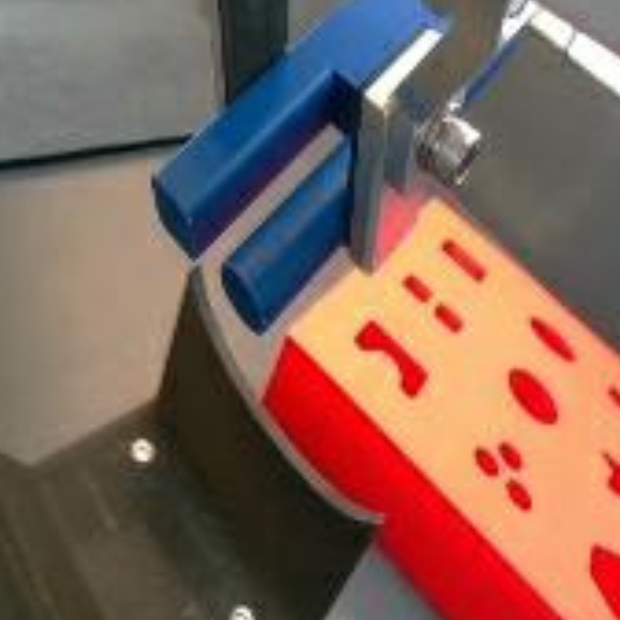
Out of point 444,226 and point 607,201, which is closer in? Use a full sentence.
Depth-wise, of point 444,226 and point 607,201, the nearer is point 444,226.
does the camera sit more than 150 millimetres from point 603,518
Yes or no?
Yes.
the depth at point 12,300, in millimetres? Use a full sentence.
From the viewpoint of this photo, point 12,300 is 307 millimetres away.
